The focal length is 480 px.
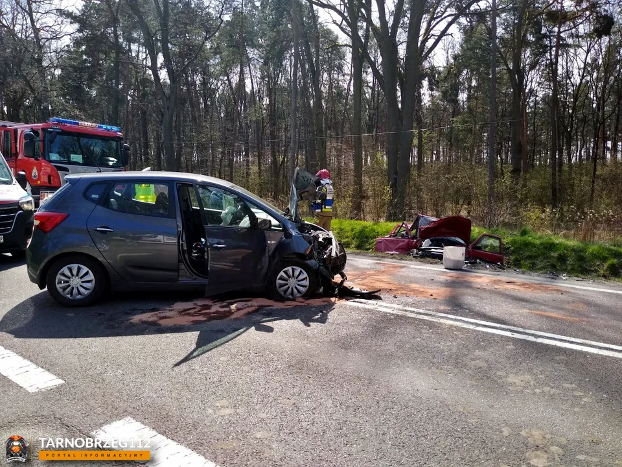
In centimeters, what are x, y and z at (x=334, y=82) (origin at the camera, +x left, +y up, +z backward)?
(-203, 1333, -4250)

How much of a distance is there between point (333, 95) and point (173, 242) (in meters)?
38.2

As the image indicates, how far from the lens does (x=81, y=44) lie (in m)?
31.0

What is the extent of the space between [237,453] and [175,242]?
3.57 meters

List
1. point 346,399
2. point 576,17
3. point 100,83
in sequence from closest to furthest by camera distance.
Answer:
point 346,399
point 576,17
point 100,83

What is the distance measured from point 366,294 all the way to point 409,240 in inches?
213

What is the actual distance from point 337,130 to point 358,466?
136ft

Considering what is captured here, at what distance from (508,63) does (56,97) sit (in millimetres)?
30504

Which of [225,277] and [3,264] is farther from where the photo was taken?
[3,264]

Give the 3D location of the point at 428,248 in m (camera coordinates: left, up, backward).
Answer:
(-2.80, -0.35, -11.46)

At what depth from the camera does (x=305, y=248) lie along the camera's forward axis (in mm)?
6324

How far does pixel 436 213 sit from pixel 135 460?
15.9 m

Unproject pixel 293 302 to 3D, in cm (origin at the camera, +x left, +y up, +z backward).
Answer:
(22, -90, -629)

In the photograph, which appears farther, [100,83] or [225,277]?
[100,83]

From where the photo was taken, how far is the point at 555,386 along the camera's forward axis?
13.0 ft

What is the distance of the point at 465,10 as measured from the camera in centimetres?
2120

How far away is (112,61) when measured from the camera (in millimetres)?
29562

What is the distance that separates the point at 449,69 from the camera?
28.1m

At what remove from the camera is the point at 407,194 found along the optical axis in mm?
17797

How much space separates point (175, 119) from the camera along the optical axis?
134 ft

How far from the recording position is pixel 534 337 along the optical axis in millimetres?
5184

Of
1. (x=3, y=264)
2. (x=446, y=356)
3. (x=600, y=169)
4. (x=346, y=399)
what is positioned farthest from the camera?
(x=600, y=169)

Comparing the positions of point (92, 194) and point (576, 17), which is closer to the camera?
point (92, 194)
